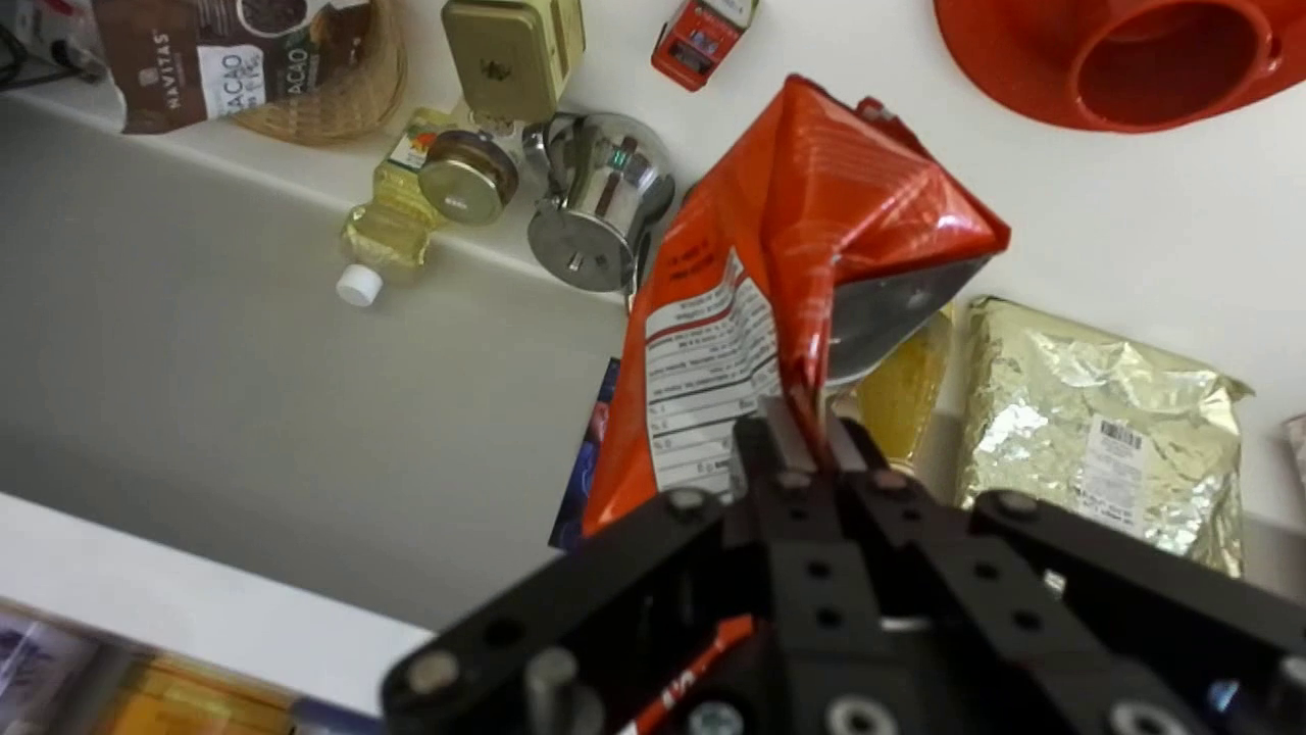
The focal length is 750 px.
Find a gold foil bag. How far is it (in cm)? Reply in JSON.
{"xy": [1099, 432], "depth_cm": 68.9}
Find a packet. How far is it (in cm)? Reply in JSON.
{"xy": [206, 57], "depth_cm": 55.4}
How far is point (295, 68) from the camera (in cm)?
60.5
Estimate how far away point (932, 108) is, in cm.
57.1
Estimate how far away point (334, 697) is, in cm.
32.6
